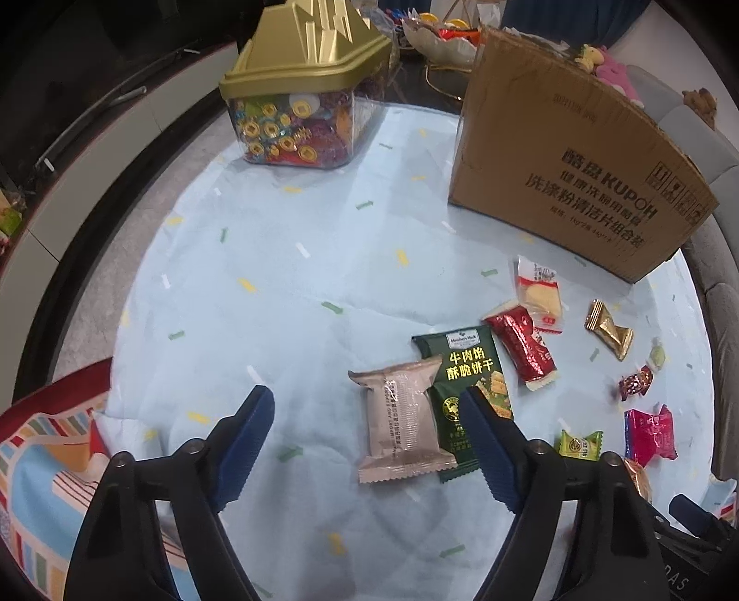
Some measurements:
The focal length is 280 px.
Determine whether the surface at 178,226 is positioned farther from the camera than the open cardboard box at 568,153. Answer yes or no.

yes

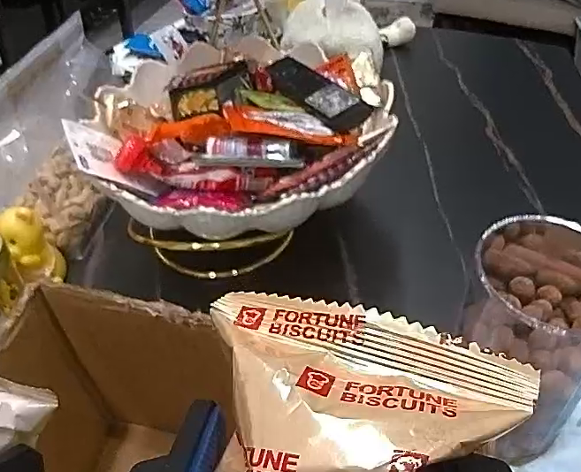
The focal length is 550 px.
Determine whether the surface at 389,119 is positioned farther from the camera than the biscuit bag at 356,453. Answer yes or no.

yes

